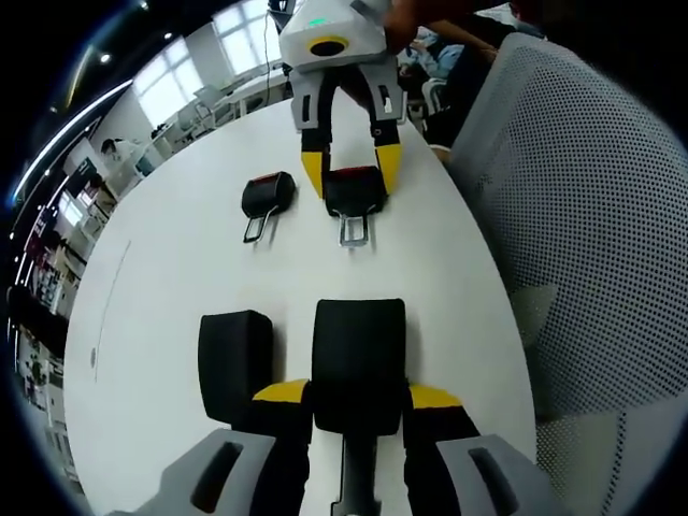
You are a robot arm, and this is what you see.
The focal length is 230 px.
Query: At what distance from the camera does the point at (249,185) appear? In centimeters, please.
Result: 22 cm.
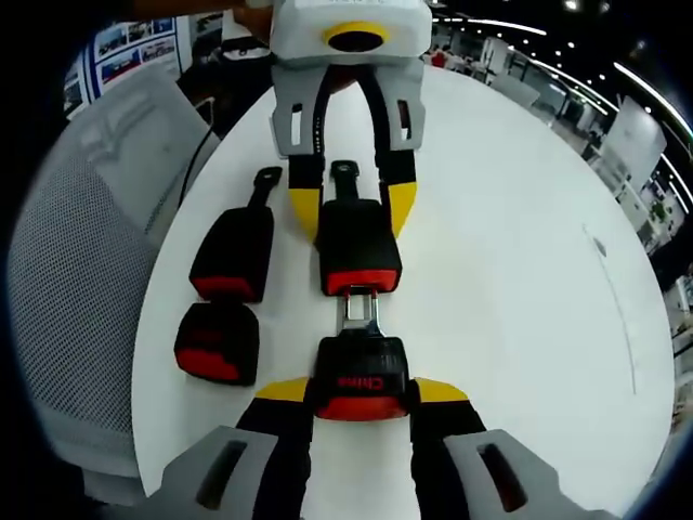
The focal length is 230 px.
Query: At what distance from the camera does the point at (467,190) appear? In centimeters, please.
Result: 24 cm.
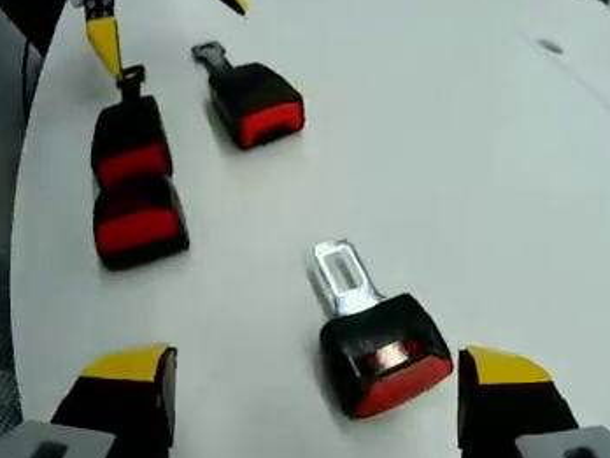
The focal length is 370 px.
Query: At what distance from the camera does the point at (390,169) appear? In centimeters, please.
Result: 25 cm.
